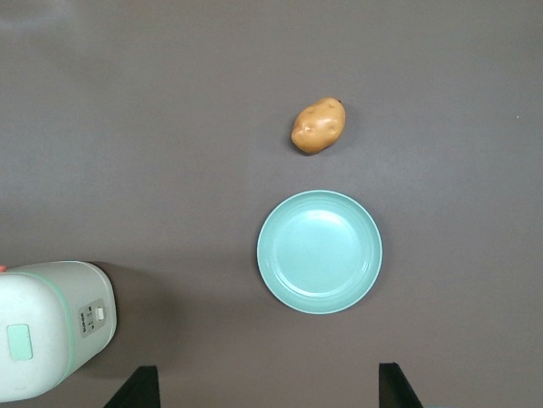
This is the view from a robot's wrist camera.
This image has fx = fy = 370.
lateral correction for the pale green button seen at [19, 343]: left
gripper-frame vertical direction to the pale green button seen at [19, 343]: down
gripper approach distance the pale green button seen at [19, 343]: 0.275m
